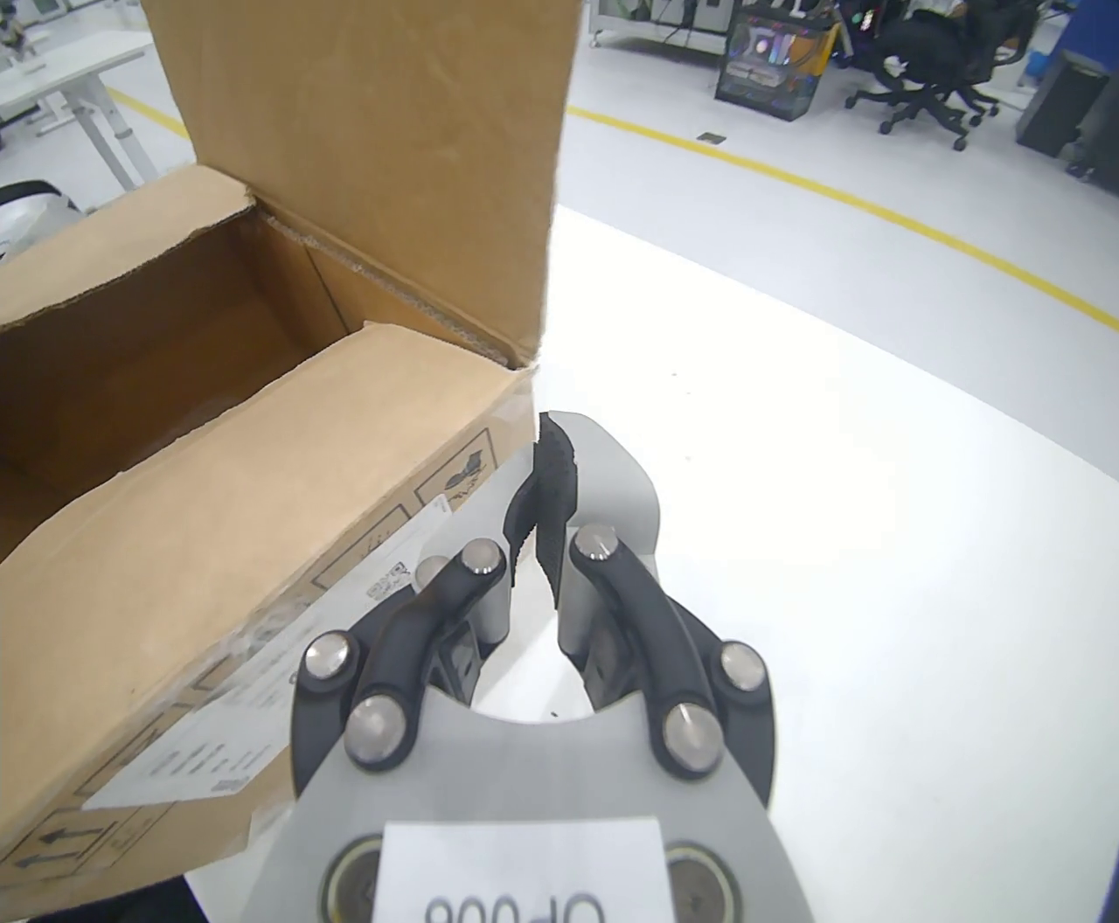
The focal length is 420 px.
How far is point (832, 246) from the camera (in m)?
1.505
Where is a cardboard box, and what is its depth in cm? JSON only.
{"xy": [231, 360], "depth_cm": 29.1}
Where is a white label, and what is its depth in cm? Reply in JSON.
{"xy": [577, 870], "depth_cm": 4.6}
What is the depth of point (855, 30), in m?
2.446
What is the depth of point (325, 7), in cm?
11.7
